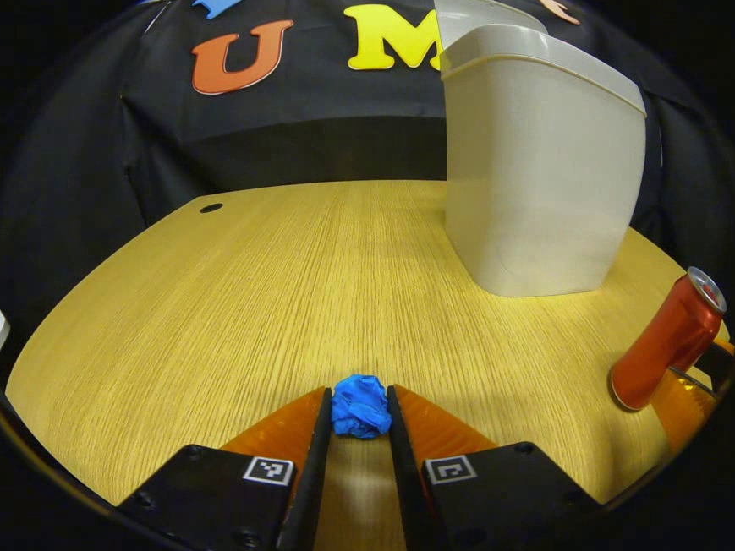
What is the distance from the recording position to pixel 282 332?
19.9 cm

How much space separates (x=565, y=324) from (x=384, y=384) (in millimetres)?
172

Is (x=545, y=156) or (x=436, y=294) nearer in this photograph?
(x=545, y=156)

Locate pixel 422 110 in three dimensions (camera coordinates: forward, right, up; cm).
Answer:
(48.2, 12.2, 41.3)

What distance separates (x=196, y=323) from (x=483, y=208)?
0.904 ft

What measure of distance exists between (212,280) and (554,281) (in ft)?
1.138

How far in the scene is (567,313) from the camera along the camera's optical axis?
0.661 feet

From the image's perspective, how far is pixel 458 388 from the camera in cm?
15.3

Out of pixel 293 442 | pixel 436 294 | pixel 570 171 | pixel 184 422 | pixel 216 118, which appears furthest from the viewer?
pixel 216 118

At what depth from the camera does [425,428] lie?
96 millimetres

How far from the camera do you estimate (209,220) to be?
416 mm

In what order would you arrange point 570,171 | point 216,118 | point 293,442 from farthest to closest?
point 216,118 → point 570,171 → point 293,442

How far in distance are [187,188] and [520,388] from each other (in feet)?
2.649

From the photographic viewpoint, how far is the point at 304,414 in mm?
109

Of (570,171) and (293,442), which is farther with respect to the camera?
(570,171)

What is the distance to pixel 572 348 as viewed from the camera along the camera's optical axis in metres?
0.167

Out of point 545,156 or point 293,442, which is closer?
point 293,442

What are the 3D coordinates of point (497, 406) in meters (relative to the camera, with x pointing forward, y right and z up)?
(0.138, 0.083, -0.093)

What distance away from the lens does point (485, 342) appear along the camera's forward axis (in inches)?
7.23

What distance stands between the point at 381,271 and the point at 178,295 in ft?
0.718

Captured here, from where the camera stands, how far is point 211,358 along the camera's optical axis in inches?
6.82

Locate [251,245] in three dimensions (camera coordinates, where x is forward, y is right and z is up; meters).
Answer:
(0.323, -0.148, 0.045)

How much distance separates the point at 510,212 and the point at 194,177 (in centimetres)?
71.5
